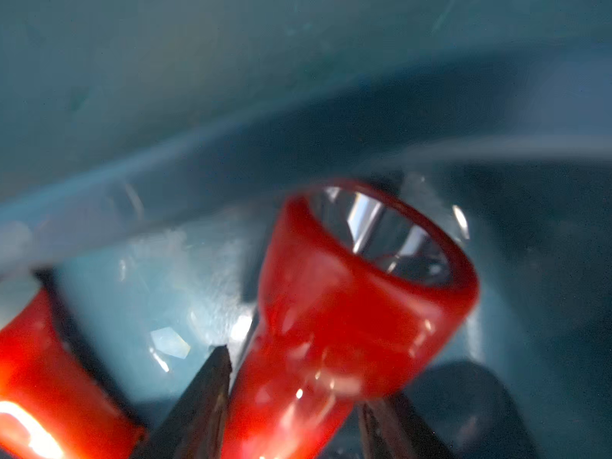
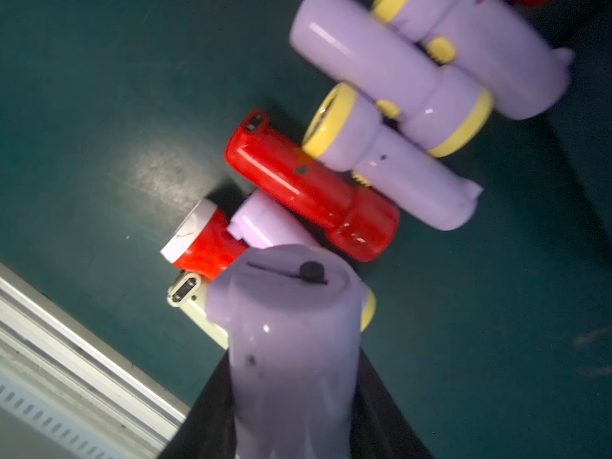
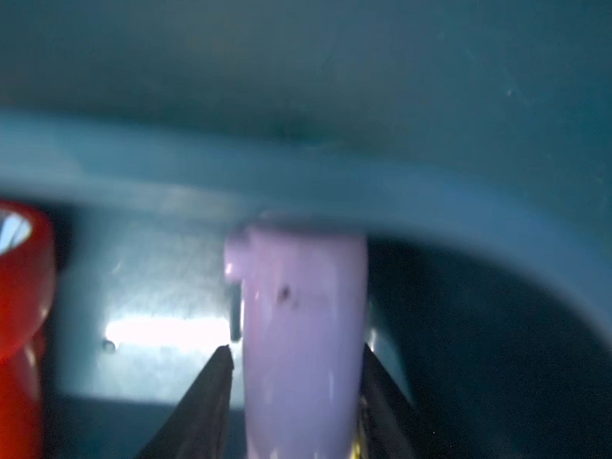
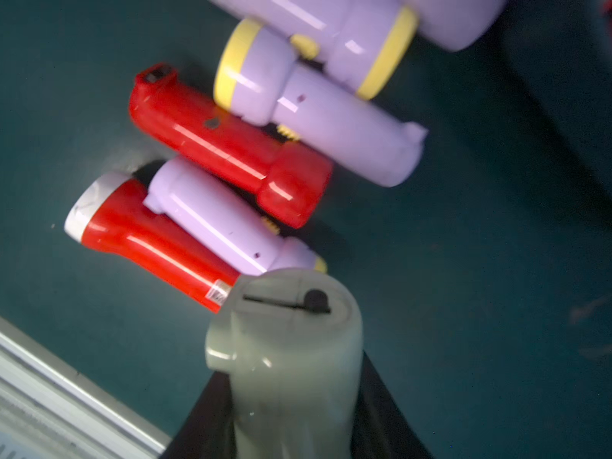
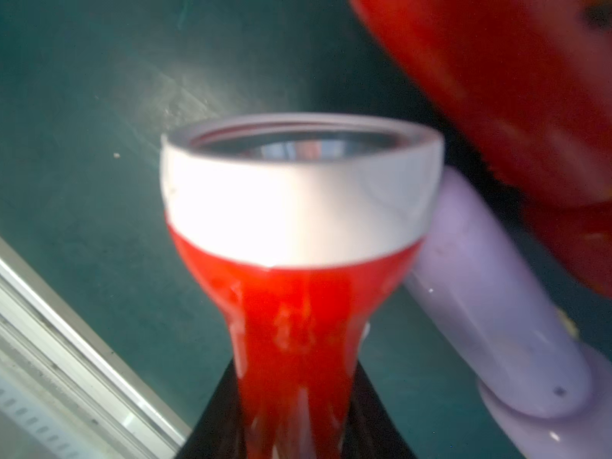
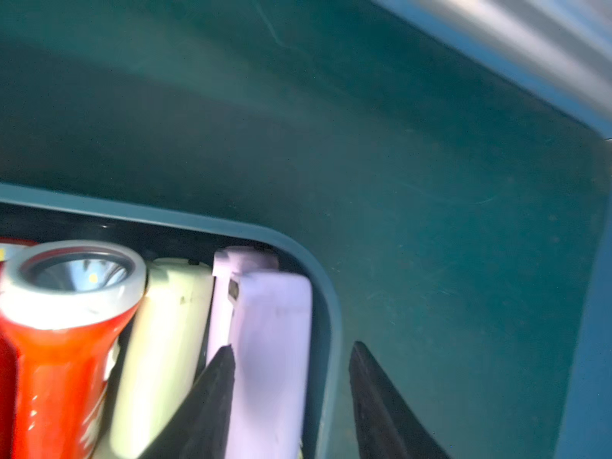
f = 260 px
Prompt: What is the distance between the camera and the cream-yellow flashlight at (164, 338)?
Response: 130 millimeters.

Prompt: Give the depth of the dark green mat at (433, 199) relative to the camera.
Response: 225 millimeters.

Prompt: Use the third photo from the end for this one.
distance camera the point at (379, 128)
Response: 153 millimeters.

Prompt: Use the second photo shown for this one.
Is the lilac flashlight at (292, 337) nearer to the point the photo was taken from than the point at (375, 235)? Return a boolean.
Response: True

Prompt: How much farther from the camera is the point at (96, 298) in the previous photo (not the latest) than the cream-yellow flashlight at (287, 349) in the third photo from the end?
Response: 78 millimeters.

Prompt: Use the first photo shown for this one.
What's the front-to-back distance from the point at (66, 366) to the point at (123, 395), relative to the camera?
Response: 30 millimeters.

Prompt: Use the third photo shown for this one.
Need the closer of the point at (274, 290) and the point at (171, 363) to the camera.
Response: The point at (274, 290).

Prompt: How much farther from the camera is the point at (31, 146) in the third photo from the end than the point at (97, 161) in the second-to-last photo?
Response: 55 millimeters.

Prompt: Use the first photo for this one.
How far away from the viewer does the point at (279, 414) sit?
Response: 72 millimeters.

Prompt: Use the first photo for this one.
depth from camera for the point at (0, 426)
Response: 86 millimeters.

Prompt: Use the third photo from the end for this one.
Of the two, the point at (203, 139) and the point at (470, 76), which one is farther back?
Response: The point at (470, 76).

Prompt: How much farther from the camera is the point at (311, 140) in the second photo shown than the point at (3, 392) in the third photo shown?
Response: 87 millimeters.

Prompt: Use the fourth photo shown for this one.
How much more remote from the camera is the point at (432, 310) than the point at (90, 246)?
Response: 78 millimeters.

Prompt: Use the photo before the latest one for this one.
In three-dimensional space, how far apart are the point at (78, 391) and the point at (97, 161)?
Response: 163 millimeters.

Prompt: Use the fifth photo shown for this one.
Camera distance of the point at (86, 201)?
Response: 118 millimeters.

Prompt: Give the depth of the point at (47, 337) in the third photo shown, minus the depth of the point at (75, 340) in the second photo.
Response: -130 millimeters.

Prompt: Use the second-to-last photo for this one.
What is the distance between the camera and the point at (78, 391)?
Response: 171 millimeters.

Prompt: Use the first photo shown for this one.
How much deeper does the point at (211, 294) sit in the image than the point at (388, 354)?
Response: 40 millimeters.

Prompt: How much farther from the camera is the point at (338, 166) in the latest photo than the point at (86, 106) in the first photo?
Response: 112 millimeters.

